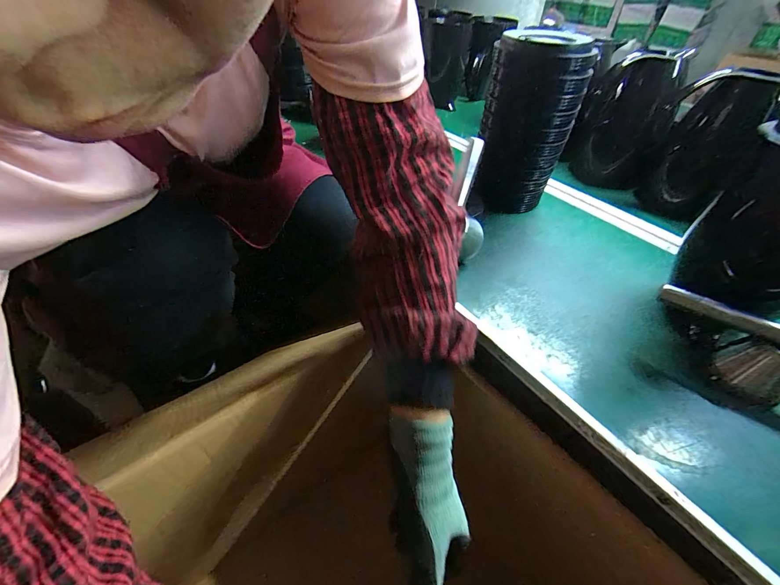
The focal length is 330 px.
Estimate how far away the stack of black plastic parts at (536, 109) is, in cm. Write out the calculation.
Endpoints: (546, 27), (511, 214)
Actual size: about 27.4 cm
Size in pixels = sqrt((546 - 511)^2 + (214 - 27)^2) = 190 px
Distance = focal length * actual size / size in pixels = 330 * 27.4 / 190 = 47.6 cm
